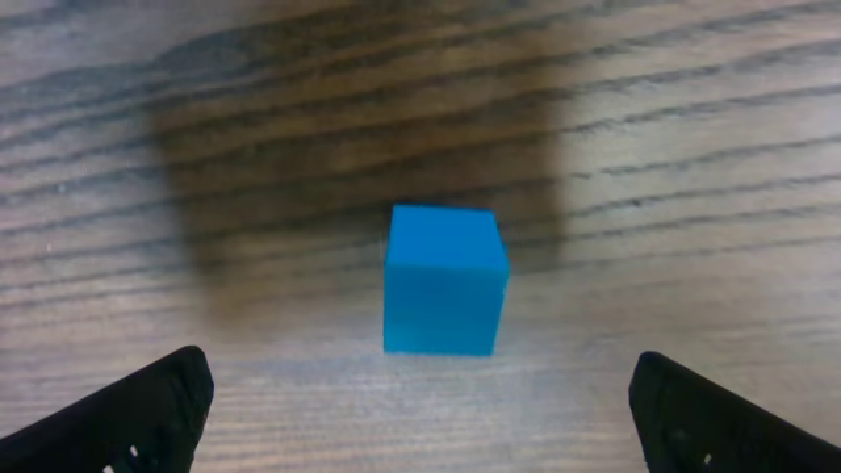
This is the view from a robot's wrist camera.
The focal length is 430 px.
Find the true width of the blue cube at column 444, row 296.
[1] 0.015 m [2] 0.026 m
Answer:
2
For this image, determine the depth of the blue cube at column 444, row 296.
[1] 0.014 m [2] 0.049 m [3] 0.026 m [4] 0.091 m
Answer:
4
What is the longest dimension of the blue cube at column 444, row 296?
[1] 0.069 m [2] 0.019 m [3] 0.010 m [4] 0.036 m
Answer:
4
